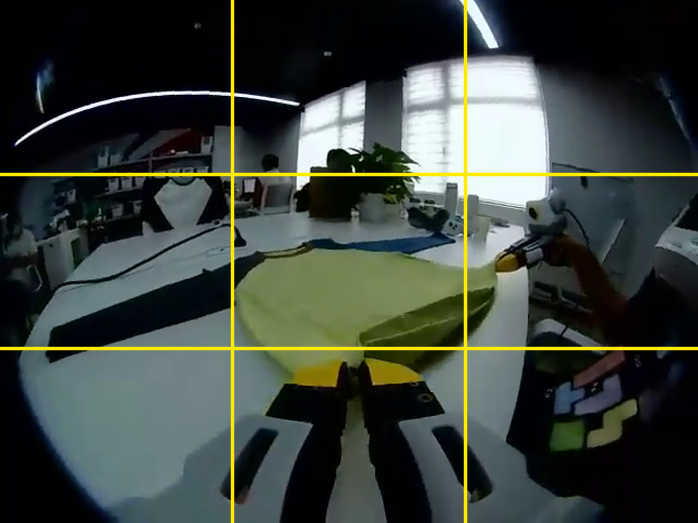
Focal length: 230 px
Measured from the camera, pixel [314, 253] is 47.1 cm away.
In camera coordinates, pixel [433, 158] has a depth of 238.0 cm.
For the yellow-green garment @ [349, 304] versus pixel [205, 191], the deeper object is pixel [205, 191].
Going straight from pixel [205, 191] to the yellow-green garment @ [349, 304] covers 108.7 cm.
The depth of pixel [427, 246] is 59.0 cm.
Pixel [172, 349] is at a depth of 15.3 cm.
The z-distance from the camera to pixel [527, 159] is 165.4 cm.
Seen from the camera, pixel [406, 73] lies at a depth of 226.3 cm.
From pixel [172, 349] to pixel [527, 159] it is 262.8 cm.
